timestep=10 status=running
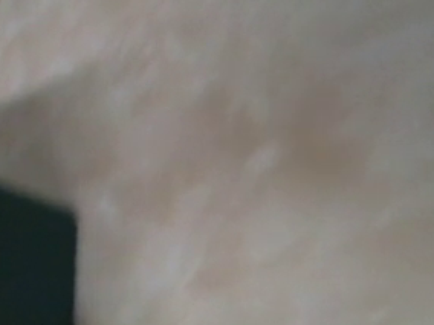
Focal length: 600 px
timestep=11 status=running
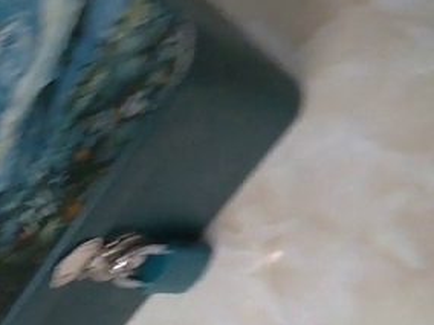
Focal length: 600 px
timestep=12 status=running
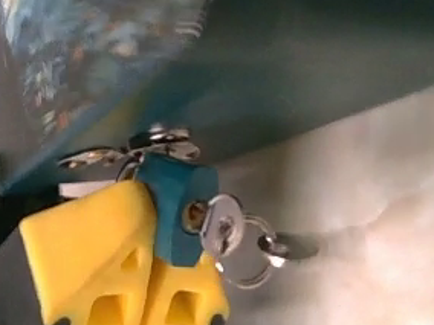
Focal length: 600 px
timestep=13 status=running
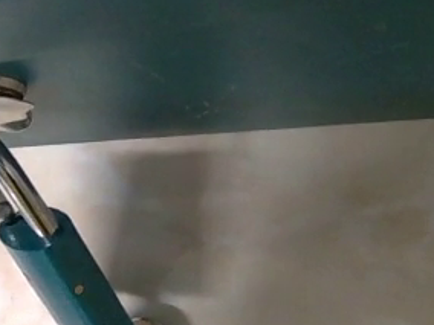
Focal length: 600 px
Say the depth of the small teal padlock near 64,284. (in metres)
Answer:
0.100
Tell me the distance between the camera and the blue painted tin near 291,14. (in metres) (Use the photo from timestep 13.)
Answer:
0.056
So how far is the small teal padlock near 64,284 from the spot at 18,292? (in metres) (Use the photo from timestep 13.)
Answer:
0.047
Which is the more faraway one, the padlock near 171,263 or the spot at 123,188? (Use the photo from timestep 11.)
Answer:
padlock near 171,263
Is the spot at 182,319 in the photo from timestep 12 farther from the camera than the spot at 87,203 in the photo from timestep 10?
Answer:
No.
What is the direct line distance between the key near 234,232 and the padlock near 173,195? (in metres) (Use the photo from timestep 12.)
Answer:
0.017
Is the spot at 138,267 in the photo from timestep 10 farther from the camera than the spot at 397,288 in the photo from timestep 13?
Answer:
Yes.
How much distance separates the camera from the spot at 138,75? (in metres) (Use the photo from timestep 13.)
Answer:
0.077
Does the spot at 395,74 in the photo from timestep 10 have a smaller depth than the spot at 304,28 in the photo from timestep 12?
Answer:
No.
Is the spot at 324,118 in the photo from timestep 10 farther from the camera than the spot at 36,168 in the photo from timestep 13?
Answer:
Yes.
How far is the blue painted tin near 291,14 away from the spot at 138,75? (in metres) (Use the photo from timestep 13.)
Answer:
0.027
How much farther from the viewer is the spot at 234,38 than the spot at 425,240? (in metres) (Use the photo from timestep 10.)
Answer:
0.067
